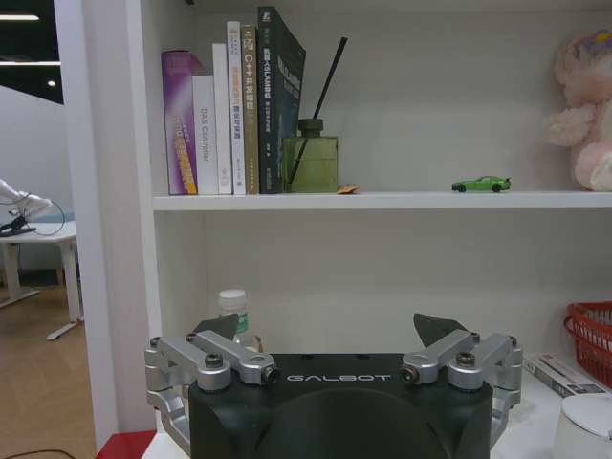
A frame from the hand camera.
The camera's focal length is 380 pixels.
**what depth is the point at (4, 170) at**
3.84 m

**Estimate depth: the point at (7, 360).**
2.39 m

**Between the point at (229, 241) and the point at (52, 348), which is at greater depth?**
the point at (52, 348)

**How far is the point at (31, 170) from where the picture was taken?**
4.16 m

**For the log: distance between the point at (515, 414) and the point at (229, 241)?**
0.57 m

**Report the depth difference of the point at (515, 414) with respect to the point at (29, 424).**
-1.18 m

